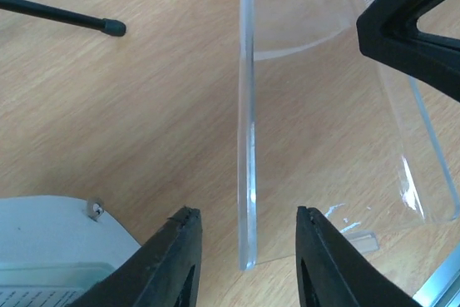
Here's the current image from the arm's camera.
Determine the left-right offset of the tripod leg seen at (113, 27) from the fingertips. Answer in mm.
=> left 152 millimeters
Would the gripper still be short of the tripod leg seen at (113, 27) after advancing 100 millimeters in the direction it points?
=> yes
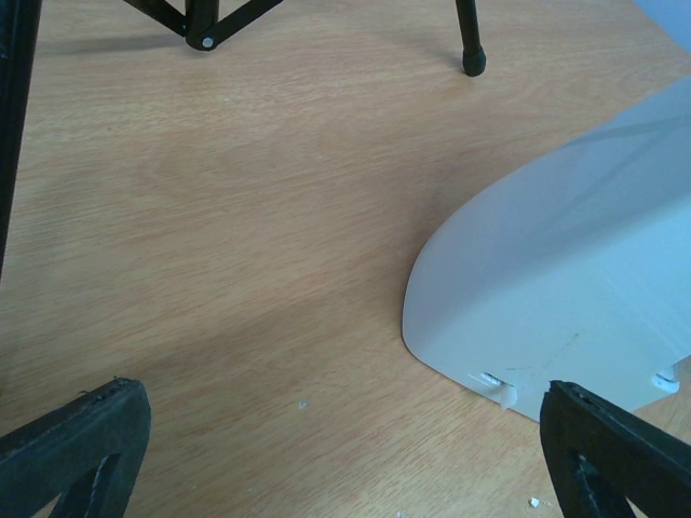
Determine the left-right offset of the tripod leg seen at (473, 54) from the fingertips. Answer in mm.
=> right 99 millimeters
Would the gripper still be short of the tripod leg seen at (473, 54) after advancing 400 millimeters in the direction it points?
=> no
